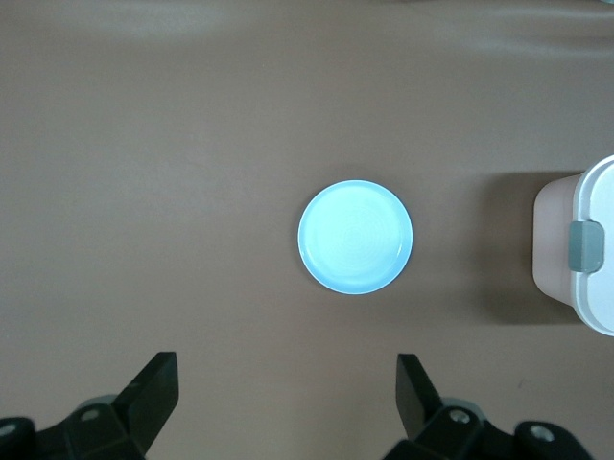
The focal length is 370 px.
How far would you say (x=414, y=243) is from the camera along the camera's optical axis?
62.3 centimetres

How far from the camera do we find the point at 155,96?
0.61m

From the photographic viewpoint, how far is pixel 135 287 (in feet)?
2.04

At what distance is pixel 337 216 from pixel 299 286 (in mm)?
133

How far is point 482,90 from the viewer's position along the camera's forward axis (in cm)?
61.0

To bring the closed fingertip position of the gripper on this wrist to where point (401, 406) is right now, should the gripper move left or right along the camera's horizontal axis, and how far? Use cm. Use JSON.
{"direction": "right", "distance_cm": 4.5}

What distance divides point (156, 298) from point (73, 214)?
7.76 inches

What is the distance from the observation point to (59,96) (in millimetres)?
605

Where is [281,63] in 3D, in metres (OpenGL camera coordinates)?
(-0.047, 0.279, -0.605)

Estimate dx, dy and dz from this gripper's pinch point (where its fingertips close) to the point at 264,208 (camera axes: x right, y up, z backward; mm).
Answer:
(-65, 105, -453)

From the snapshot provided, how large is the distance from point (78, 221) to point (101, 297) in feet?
0.43

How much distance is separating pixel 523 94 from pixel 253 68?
44.7 centimetres

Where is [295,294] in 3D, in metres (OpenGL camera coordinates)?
(-0.024, -0.102, -0.626)

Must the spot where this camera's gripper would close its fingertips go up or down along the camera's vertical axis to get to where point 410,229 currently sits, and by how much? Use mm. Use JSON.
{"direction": "up", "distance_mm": 70}

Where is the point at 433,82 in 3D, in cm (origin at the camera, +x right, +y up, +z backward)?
(20.3, 24.9, -60.9)

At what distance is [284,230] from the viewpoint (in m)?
0.62

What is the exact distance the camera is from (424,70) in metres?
0.61

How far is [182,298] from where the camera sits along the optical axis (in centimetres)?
62.4

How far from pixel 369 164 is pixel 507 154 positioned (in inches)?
9.06

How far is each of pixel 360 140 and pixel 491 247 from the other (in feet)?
0.94

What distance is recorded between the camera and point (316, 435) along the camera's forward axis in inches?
25.16

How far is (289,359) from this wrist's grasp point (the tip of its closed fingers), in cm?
49.2
